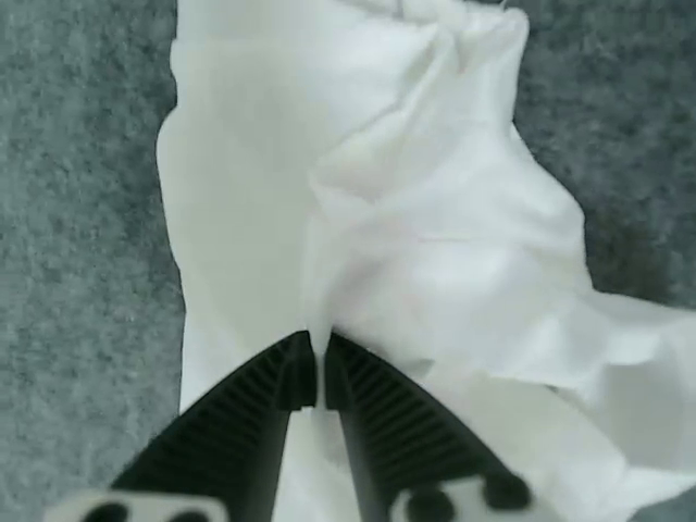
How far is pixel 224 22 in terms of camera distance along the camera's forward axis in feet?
0.472

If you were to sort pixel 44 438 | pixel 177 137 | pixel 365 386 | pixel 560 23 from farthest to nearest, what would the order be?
pixel 44 438 > pixel 177 137 > pixel 560 23 > pixel 365 386

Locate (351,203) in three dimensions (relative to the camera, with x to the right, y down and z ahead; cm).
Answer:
(0.2, -1.7, 14.0)

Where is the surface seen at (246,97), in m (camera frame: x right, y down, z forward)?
(-0.030, -0.049, 0.147)

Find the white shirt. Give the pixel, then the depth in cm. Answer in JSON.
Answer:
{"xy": [435, 239], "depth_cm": 13.6}

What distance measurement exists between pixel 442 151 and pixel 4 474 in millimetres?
210

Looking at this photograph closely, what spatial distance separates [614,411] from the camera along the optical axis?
133 mm

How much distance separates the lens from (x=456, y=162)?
0.435 ft

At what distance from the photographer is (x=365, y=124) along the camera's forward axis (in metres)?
0.139

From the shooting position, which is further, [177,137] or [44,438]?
[44,438]

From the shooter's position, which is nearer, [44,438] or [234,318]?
[234,318]

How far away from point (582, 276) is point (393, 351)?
0.181 ft

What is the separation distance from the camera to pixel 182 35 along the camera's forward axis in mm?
150

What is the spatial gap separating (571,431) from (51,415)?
0.181 metres

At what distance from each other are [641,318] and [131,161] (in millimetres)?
159

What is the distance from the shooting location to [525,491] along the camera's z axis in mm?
76

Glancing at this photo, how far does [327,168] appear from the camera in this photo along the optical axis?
0.142 metres

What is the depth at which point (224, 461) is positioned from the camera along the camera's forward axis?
0.293 ft
